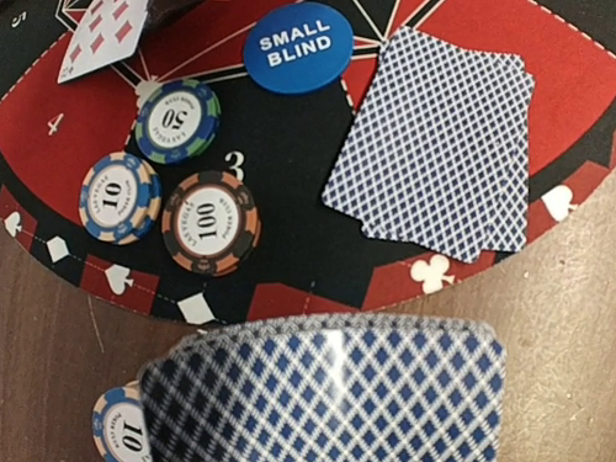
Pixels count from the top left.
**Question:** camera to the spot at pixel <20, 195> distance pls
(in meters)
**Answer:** 0.191m

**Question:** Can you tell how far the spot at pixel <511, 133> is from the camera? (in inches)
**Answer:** 5.7in

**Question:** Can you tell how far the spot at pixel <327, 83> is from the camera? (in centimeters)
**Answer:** 16.3cm

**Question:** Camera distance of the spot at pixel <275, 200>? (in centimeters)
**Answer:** 16.2cm

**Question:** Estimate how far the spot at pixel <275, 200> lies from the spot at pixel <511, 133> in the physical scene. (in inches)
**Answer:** 3.8in

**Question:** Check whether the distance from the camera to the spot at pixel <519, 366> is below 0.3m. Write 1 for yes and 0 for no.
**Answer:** 1

